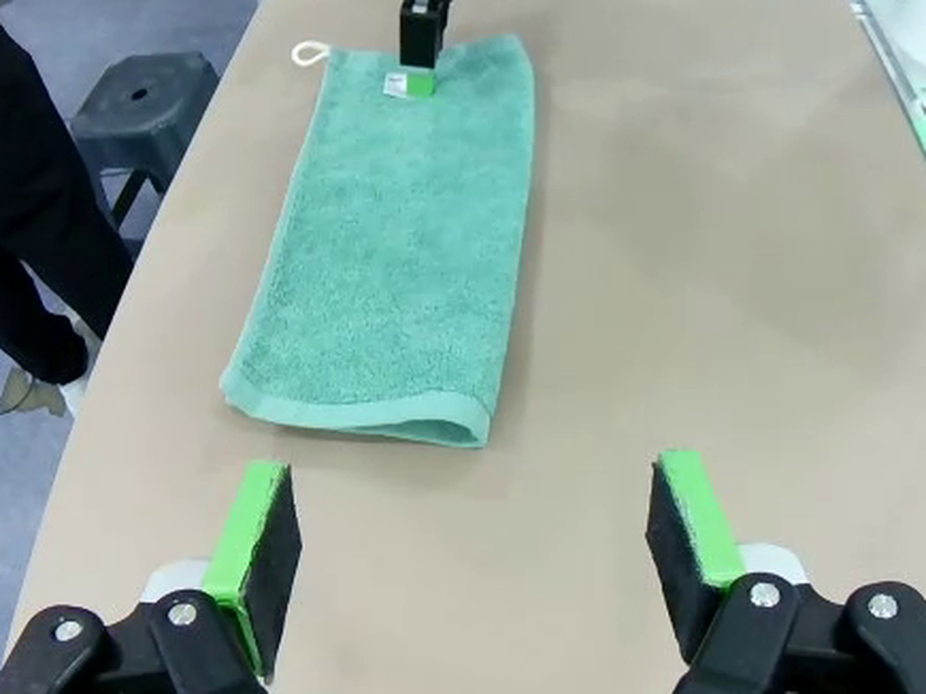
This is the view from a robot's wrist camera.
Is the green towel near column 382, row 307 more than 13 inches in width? Nope.
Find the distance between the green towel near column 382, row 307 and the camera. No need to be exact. Approximately 19 inches.
